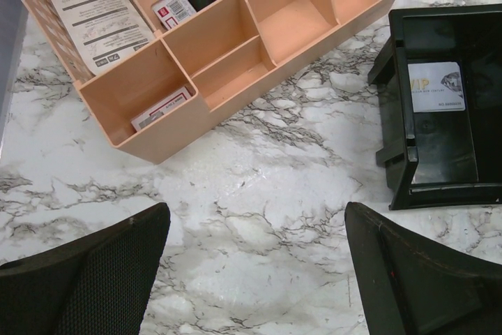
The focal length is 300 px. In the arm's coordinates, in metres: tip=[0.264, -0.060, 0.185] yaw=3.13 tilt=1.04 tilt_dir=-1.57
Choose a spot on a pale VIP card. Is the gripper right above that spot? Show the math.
Pale VIP card: at (436, 77)
Spot straight below the gripper: (266, 215)
Error right in the picture ≈ 0.190 m
Error up in the picture ≈ 0.152 m
Picture right, in the arm's axes = (cos(yaw), sin(yaw)) = (cos(3.13), sin(3.13)) = (-1.000, 0.012)
Picture up, in the arm's axes = (-sin(yaw), cos(yaw)) = (-0.012, -1.000)
Move = error right × picture right + error up × picture up = 0.190 × (-1.000, 0.012) + 0.152 × (-0.012, -1.000) = (-0.192, -0.150) m
Goal = tip + move = (0.264, -0.060) + (-0.192, -0.150) = (0.072, -0.210) m
Length of the move = √((-0.192)² + (-0.150)²) = 0.244 m
Lined up (within 0.02 m)? 0.244 ≥ 0.02, so no
